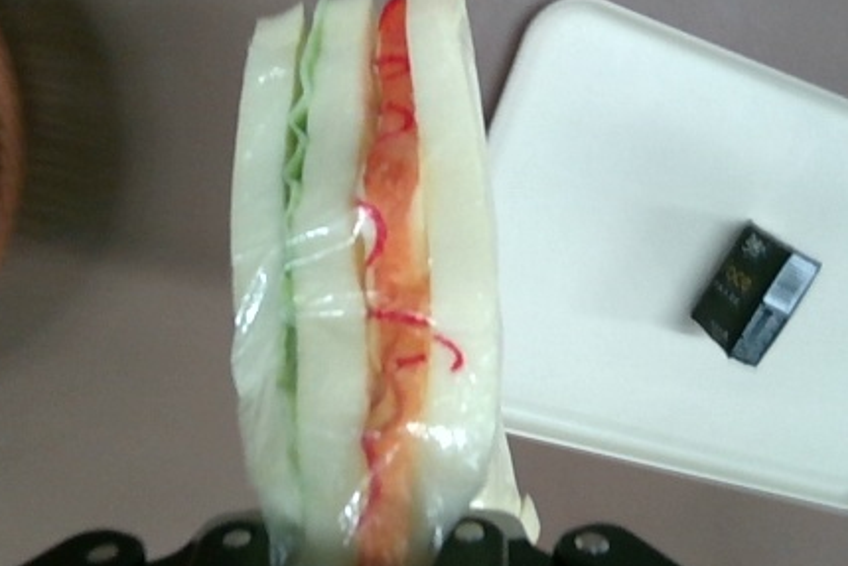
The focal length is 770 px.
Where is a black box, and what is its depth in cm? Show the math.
Location: (756, 294)
Edge pixels: (719, 346), (783, 244)
Size in pixels = √((783 - 719)² + (346 - 244)²) = 120 px
True size ≈ 7.0 cm
Distance from the camera = focal length · true size / size in pixels = 770 · 7.0 / 120 = 44.9 cm
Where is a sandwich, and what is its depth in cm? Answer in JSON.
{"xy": [367, 328], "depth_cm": 11.9}
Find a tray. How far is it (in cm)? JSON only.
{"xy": [634, 192], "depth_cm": 46.1}
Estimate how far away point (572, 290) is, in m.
0.47
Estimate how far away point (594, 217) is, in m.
0.46
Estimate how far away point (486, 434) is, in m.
0.12
